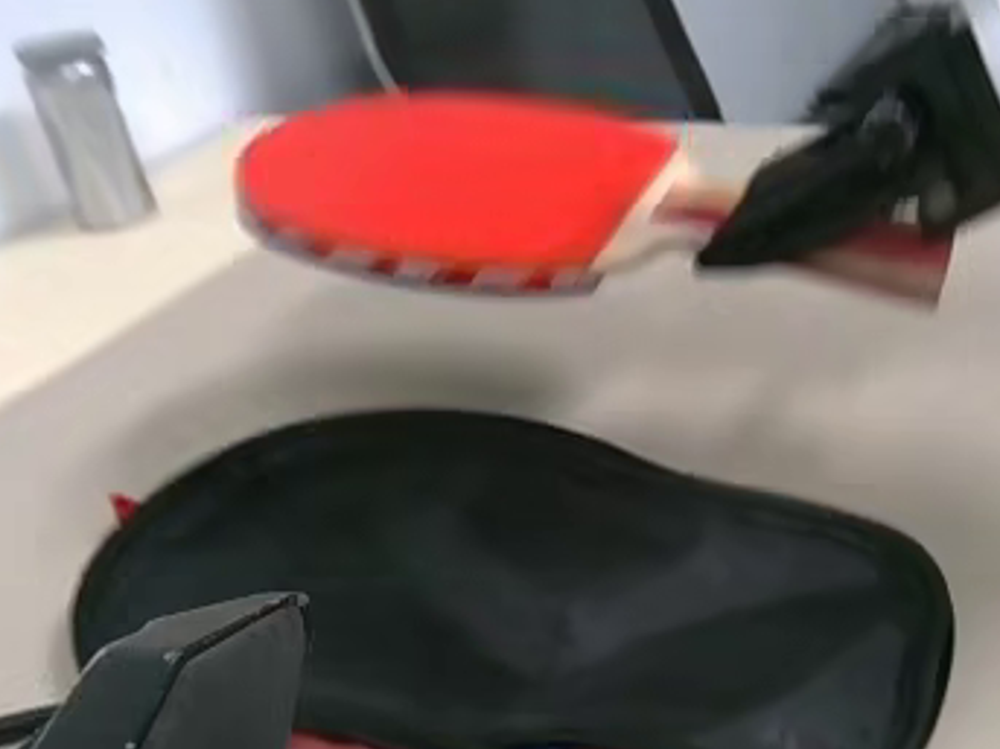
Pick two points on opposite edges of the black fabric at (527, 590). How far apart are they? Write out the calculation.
Actual span: about 27.6 cm
Edge pixels: (109, 540), (948, 642)
Span in the image = sqrt((948 - 109)^2 + (642 - 540)^2) = 845 px
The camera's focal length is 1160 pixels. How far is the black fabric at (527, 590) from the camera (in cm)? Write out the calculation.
Distance = focal length * actual span / span in the image = 1160 * 27.6 / 845 = 37.9 cm
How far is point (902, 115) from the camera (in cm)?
33.6
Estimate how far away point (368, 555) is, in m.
0.379
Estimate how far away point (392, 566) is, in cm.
37.2
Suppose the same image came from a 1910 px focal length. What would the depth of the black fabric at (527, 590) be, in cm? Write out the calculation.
Distance = focal length * actual span / span in the image = 1910 * 27.6 / 845 = 62.4 cm
